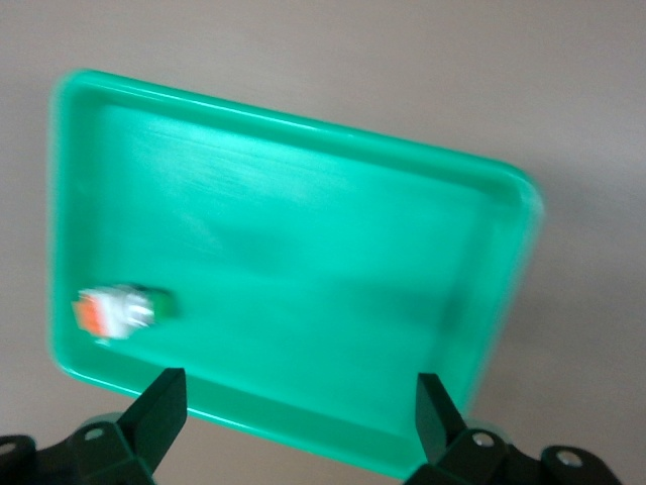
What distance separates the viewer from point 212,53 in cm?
27.0

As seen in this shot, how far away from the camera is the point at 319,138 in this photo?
0.261 metres

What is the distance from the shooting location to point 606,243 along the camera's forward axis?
266 millimetres

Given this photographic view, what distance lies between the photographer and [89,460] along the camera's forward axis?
9.2cm

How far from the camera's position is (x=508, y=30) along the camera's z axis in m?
0.242

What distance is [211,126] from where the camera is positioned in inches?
11.11

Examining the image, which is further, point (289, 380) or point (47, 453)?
point (289, 380)

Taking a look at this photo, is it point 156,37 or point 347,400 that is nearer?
point 156,37

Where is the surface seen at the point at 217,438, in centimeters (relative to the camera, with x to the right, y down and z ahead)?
(-10.0, 17.5, 35.6)

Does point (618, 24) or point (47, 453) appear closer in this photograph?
point (47, 453)

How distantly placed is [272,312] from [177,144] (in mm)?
148

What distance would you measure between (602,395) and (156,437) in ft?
1.043

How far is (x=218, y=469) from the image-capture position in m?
0.365

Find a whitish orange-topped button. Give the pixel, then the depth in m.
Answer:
(119, 312), 0.303 m

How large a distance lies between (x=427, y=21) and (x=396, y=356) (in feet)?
0.782

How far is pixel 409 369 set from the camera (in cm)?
31.1

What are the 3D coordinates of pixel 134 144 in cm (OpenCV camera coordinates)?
(-14.5, -7.7, 29.5)

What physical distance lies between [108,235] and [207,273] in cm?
8.8

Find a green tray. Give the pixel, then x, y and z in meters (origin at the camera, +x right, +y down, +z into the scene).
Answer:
(304, 182), at (-0.016, -0.047, 0.285)
